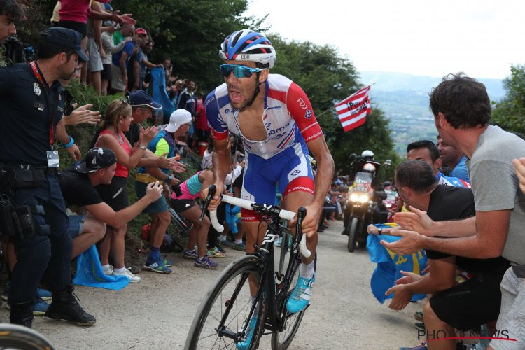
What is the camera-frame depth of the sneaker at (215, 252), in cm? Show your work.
Edge pixels: (206, 253), (224, 253)
True size across the view ~ 31.8 cm
Apparent size = 224 - 206 = 18 px
Focal length ~ 510 px
Depth = focal length * true size / apparent size = 510 * 31.8 / 18 = 901.0 cm
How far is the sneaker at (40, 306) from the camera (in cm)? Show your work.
Edge pixels: (43, 298), (34, 315)
True size across the view ~ 18.3 cm
Apparent size = sqrt((43 - 34)**2 + (315 - 298)**2) = 19 px
Depth = focal length * true size / apparent size = 510 * 18.3 / 19 = 491.2 cm
